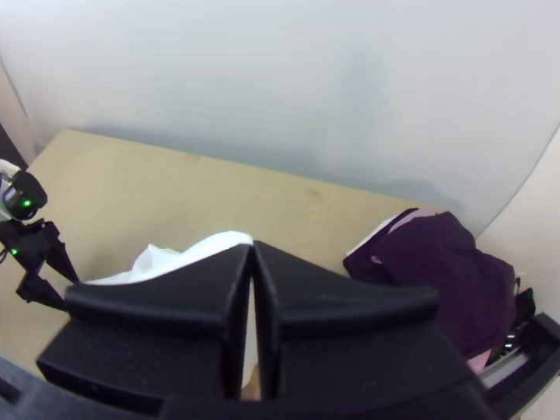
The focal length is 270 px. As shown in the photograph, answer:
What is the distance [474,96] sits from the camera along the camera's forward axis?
1.284ft

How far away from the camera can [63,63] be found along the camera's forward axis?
0.508 meters

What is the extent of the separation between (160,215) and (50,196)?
0.376m

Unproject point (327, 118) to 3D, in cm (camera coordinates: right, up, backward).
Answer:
(10.1, 18.8, -52.9)

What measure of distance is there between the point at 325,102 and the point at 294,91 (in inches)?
2.61

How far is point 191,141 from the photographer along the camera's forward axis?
66.8 cm

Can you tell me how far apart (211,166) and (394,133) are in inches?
16.55

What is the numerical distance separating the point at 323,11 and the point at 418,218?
1.250 feet

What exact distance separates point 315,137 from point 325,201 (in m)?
0.144

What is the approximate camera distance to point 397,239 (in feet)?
1.255

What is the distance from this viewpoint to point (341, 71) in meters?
0.439

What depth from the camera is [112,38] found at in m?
0.441

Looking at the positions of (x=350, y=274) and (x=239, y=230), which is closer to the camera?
(x=350, y=274)

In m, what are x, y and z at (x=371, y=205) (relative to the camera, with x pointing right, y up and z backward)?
(0.197, 0.006, -0.553)

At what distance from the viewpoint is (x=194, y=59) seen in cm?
47.1

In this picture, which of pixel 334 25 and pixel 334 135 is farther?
pixel 334 135

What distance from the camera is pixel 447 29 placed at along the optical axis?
31.2cm

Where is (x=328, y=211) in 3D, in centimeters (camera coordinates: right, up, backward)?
(9.9, -0.5, -54.2)

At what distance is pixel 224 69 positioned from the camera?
482 millimetres

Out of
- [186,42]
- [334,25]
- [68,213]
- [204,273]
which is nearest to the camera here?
[204,273]

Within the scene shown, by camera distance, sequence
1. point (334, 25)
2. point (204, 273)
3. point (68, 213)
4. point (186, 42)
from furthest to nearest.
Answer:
point (68, 213)
point (186, 42)
point (334, 25)
point (204, 273)

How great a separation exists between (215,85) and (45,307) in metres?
0.615

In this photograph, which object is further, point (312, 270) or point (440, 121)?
point (440, 121)
